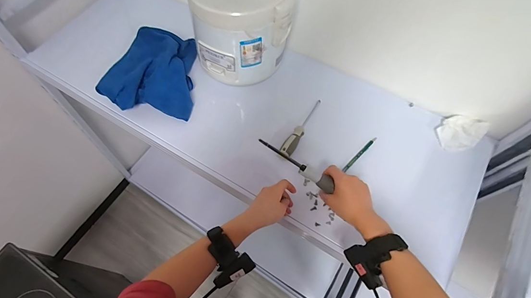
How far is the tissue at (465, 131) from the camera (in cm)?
58.6
